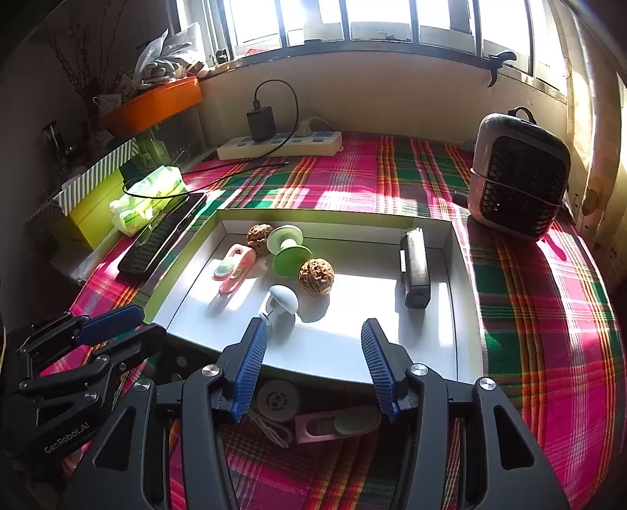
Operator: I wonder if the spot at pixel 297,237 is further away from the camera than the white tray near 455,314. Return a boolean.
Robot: true
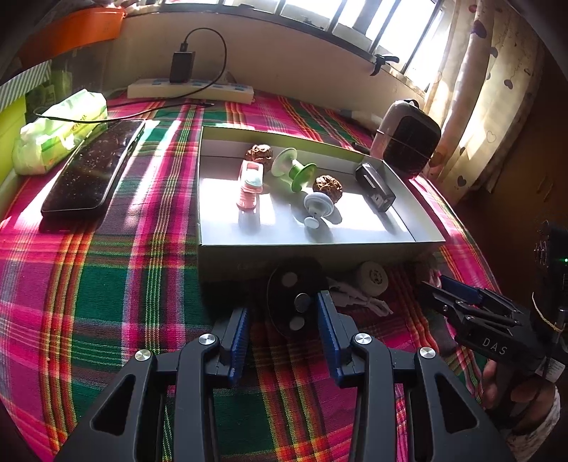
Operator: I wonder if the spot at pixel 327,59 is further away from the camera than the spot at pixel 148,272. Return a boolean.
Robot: true
